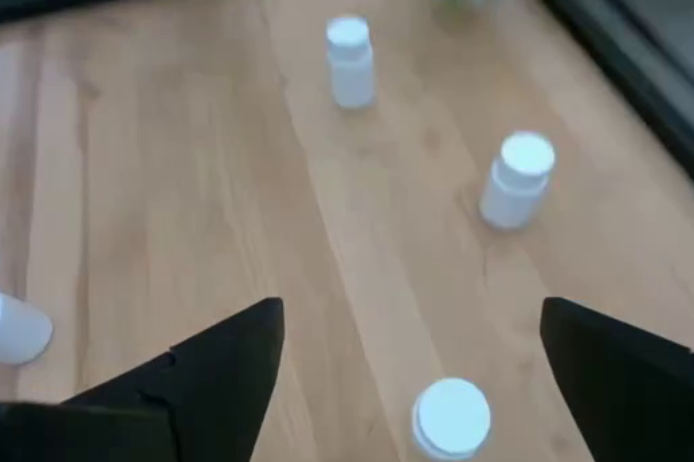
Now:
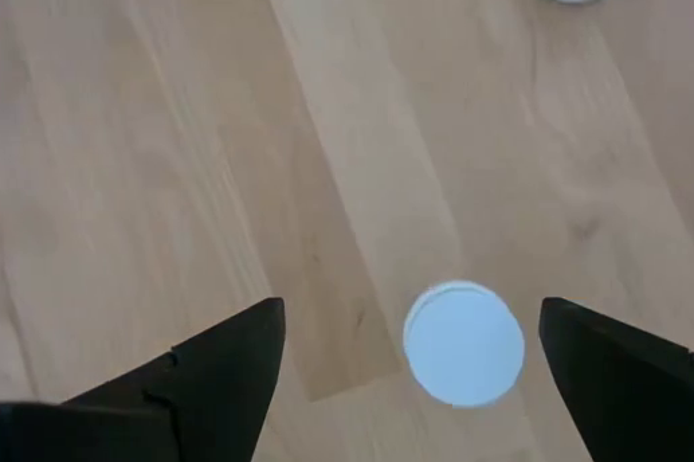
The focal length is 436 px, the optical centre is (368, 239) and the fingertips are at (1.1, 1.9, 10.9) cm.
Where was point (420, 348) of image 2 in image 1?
[432, 411]
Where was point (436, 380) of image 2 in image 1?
[441, 431]
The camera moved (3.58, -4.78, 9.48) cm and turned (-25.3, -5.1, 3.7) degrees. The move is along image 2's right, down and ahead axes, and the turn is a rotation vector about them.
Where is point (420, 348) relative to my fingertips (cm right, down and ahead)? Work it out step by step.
Match in image 1: (432, 411)
Lens distortion: small
With the camera's turn undone = (432, 411) rotated by (25.3, 5.1, -3.7) degrees = (472, 206)
Shift in y = 206 - 348 = -142 px
Pixels from centre = 206 - 239 = -33 px
Depth = (focal length * move down - pixels from centre * move ahead) / shift = (436 * (-4.78) - (-33) * 9.48) / (-142) = (-2084.08 - (-312.84)) / (-142) = -1771.24 / (-142) = 12.5 cm
Right of the camera = (x - centre x) * depth / focal length = (420 - 368) * 12.5 / 436 = 1.5 cm
Down from the camera = (y - centre y) * depth / focal length = (348 - 239) * 12.5 / 436 = 3.1 cm
Offset = (right, down, depth) - fingertips = (1.5, 3.1, 12.5) - (1.1, 1.9, 10.9) = (0.4, 1.2, 1.6) cm
Is that point where the fingertips would close? maybe
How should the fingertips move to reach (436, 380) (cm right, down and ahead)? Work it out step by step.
Match in image 1: (441, 431)
Lens distortion: small
With the camera's turn undone = (441, 431) rotated by (25.3, 5.1, -3.7) degrees = (480, 223)
Shift in y = 223 - 380 = -157 px
Pixels from centre = 223 - 239 = -16 px
Depth = (focal length * move down - pixels from centre * move ahead) / shift = (436 * (-4.78) - (-16) * 9.48) / (-157) = (-2084.08 - (-151.68)) / (-157) = -1932.4 / (-157) = 12.3 cm
Right of the camera = (x - centre x) * depth / focal length = (436 - 368) * 12.3 / 436 = 1.9 cm
Down from the camera = (y - centre y) * depth / focal length = (380 - 239) * 12.3 / 436 = 4.0 cm
Offset = (right, down, depth) - fingertips = (1.9, 4.0, 12.3) - (1.1, 1.9, 10.9) = (0.8, 2.1, 1.4) cm
Is that point where the fingertips would close? no
